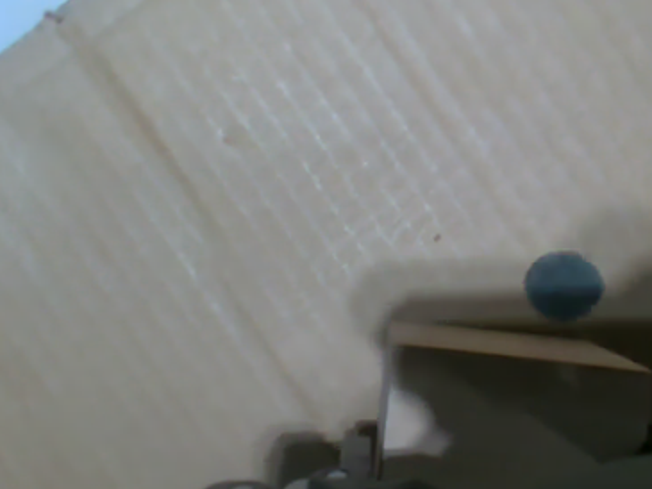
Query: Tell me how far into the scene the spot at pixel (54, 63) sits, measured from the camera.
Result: 25.0 centimeters, roughly.
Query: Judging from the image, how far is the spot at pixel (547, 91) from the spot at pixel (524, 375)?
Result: roughly 10.2 centimeters
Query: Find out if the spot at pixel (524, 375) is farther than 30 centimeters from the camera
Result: Nope
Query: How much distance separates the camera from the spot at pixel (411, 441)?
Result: The depth is 17.8 centimeters.
